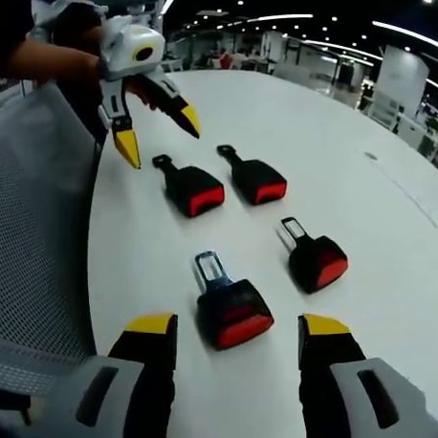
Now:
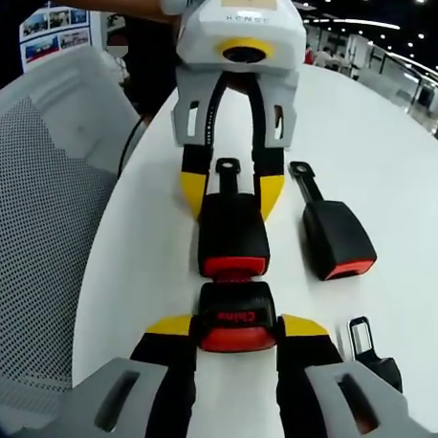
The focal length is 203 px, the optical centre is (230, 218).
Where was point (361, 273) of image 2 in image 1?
[282, 196]
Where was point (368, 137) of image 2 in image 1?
[279, 117]
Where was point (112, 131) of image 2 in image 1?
[79, 151]
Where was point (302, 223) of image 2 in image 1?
[232, 178]
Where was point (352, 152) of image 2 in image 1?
[264, 131]
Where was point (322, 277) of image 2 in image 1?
[254, 203]
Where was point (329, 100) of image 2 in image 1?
[244, 97]
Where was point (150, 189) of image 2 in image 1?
[122, 183]
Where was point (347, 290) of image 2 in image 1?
[275, 208]
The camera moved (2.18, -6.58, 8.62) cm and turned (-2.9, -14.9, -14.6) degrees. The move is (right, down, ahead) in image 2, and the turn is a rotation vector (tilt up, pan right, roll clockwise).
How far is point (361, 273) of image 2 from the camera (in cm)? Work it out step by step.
Match in image 1: (282, 196)
Lens distortion: too large to triangulate
Depth by eye ≈ 15.5 cm
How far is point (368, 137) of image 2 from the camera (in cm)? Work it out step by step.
Match in image 1: (279, 117)
Lens distortion: too large to triangulate
Depth by eye ≈ 35.5 cm
